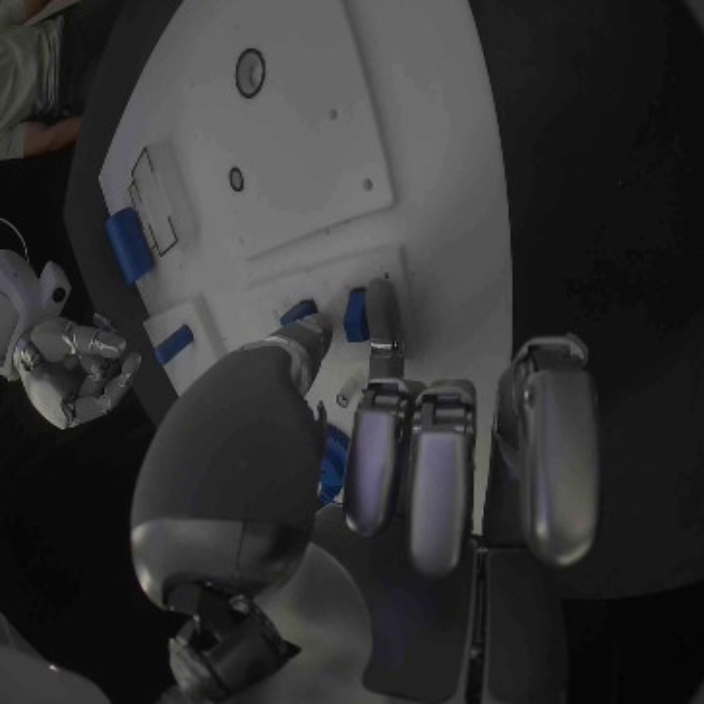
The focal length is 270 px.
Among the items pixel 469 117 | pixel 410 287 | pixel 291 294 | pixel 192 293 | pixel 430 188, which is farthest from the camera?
pixel 192 293

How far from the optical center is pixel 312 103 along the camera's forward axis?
0.101m

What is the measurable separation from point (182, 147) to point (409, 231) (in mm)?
174

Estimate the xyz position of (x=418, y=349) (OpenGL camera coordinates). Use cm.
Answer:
(3.9, 0.1, -14.9)

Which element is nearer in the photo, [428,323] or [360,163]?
[360,163]

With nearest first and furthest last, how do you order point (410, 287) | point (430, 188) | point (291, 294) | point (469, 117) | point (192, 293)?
point (469, 117), point (430, 188), point (410, 287), point (291, 294), point (192, 293)

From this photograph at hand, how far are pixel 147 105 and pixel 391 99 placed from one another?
0.210m

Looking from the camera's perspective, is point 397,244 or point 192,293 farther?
point 192,293

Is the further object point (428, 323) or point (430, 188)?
point (428, 323)

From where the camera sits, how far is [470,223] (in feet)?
0.352

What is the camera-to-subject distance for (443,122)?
0.092m

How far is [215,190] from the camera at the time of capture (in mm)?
154

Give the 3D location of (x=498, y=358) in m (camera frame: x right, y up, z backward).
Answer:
(0.080, -0.003, -0.130)

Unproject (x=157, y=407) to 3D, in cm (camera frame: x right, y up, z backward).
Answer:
(-42.7, -9.7, -47.3)

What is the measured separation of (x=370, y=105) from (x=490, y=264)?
7.9 cm

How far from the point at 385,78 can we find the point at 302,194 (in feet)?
0.202

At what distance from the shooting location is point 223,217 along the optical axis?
0.532 feet

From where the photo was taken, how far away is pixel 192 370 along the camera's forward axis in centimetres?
26.0

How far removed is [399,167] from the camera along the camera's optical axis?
10.9 cm

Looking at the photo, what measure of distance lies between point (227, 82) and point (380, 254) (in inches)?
4.72

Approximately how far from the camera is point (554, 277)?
0.343 ft

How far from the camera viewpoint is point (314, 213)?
127 mm

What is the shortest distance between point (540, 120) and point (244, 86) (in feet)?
0.480
